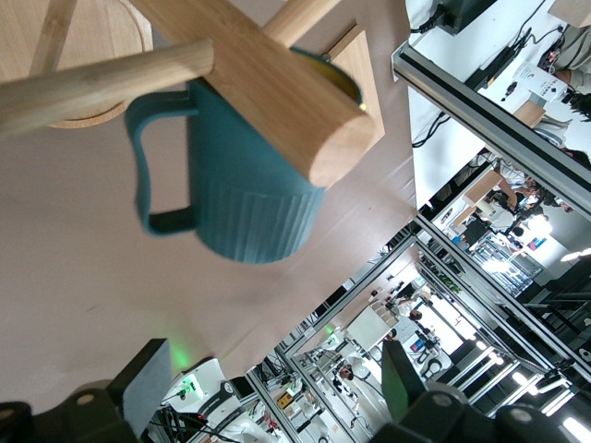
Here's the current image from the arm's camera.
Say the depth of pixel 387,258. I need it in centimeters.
242 cm.
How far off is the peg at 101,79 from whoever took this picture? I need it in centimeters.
8 cm.
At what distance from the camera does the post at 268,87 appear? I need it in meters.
0.10 m.
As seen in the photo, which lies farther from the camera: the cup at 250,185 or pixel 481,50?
Pixel 481,50.
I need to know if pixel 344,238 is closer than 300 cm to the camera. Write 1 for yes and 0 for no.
1
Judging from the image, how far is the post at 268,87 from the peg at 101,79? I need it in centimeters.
4 cm.
